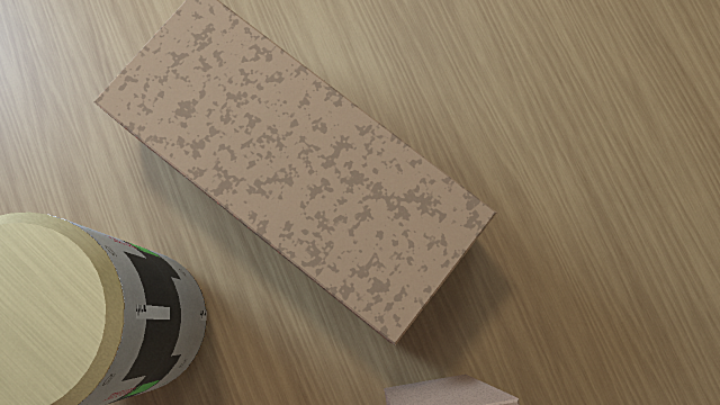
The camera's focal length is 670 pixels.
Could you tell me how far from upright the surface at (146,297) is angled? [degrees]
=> Roughly 0 degrees.
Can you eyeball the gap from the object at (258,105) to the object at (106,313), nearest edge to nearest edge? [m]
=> Roughly 0.034 m.
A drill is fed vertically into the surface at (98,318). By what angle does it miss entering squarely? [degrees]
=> Roughly 0 degrees.
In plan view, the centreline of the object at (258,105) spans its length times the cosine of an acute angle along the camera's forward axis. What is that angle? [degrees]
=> Roughly 52 degrees.
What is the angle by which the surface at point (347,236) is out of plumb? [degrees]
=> Roughly 90 degrees.
